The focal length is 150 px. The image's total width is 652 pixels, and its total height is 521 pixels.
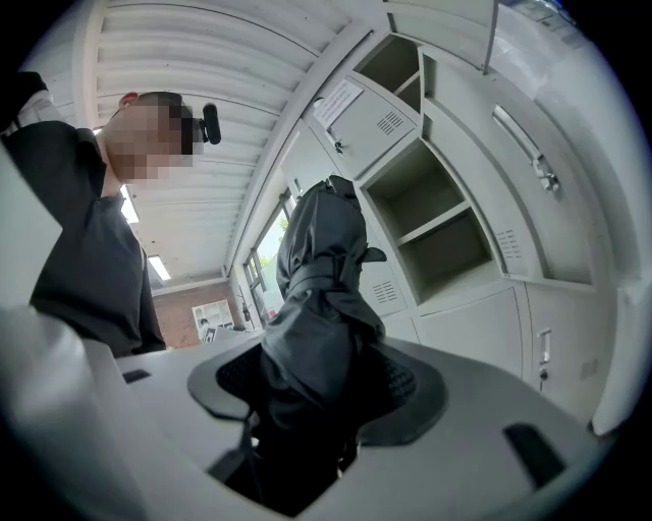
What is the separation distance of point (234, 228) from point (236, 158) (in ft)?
5.342

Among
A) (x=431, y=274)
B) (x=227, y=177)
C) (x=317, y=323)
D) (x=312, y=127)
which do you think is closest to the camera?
(x=317, y=323)

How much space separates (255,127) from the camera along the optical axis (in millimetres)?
1338

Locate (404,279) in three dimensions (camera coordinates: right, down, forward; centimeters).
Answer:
(25.1, 6.1, 43.6)

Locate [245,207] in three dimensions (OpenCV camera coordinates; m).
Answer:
(-1.300, -0.879, 2.347)

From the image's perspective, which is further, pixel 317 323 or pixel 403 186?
pixel 403 186

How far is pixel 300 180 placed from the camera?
0.720 metres

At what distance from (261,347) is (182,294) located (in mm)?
5407

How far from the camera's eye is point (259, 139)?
1507mm

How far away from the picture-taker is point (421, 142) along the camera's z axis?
34.5cm

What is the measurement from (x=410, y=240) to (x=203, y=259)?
4.367 meters

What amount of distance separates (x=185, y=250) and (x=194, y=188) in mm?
1770

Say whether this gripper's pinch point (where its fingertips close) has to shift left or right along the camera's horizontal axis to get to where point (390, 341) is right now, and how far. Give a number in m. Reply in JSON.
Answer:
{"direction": "right", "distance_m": 0.050}

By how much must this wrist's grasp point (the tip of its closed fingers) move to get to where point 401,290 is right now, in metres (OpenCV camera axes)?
(0.255, 0.044, 0.340)

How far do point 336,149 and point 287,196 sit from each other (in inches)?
77.82

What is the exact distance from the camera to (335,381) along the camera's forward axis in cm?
7.8

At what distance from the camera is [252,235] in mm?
3010

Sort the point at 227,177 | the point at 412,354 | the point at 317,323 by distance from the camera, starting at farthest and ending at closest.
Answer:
the point at 227,177
the point at 317,323
the point at 412,354

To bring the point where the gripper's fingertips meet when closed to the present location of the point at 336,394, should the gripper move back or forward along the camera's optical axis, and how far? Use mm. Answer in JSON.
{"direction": "back", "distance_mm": 32}

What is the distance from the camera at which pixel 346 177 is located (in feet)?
1.740

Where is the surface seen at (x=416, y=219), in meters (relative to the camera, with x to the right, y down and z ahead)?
(0.492, -0.213, 0.727)

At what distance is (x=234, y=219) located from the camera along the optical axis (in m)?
2.681

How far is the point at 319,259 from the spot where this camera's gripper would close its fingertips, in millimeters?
53

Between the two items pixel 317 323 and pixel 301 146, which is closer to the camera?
pixel 317 323

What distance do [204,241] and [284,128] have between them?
2749 millimetres

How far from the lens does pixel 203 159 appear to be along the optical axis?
4.448 feet

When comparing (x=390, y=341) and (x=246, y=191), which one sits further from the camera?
(x=246, y=191)
